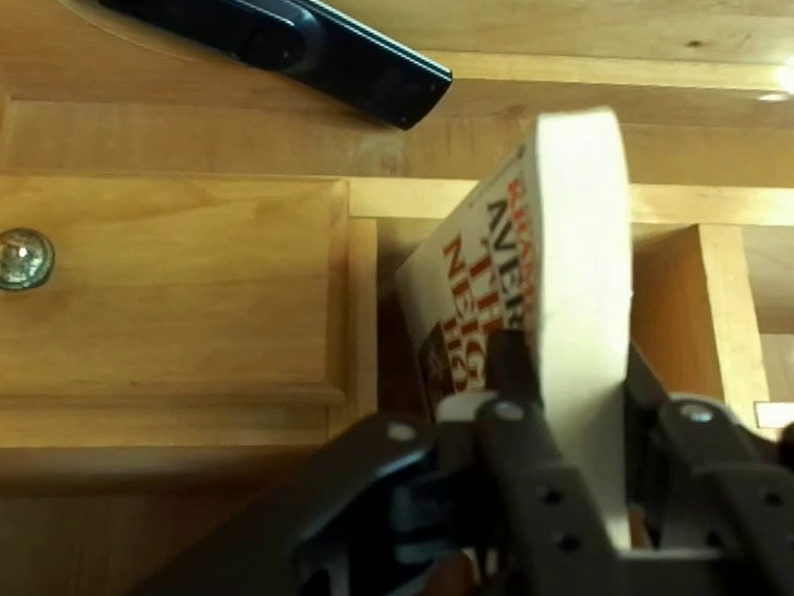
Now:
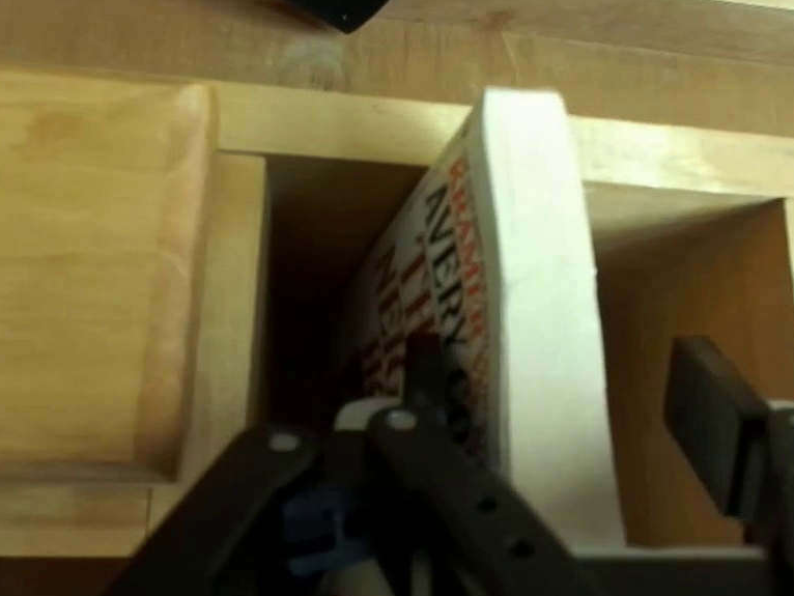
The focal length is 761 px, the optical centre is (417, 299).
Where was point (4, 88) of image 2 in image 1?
[240, 190]
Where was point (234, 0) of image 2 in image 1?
[322, 112]
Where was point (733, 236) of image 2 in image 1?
[674, 251]
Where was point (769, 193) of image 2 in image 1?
[689, 221]
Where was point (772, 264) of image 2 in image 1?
[694, 266]
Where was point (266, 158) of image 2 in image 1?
[377, 219]
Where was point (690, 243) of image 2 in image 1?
[649, 258]
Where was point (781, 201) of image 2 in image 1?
[696, 226]
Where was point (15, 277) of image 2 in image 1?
[256, 289]
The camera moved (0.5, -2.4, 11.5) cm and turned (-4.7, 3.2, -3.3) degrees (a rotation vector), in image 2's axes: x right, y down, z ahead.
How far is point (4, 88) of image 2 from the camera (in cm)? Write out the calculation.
Same point in image 1: (240, 190)
Lens distortion: small
With the camera's turn undone = (240, 190) rotated by (4.7, -3.2, 3.3) degrees = (200, 112)
Shift in x = 200 − 4 = 196 px
Pixels from centre = 200 − 417 = -217 px
Depth = (focal length × move right − pixels from centre × move ahead) / shift = (761 × 0.5 − (-217) × 11.5) / 196 = (380.5 − (-2495.5)) / 196 = 2876 / 196 = 14.7 cm
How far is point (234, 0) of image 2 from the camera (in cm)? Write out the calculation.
Same point in image 1: (322, 112)
Lens distortion: small
With the camera's turn undone = (322, 112) rotated by (4.7, -3.2, 3.3) degrees = (289, 36)
Shift in x = 289 − 234 = 55 px
Pixels from centre = 289 − 417 = -128 px
Depth = (focal length × move right − pixels from centre × move ahead) / shift = (761 × 0.5 − (-128) × 11.5) / 55 = (380.5 − (-1472)) / 55 = 1852.5 / 55 = 33.7 cm
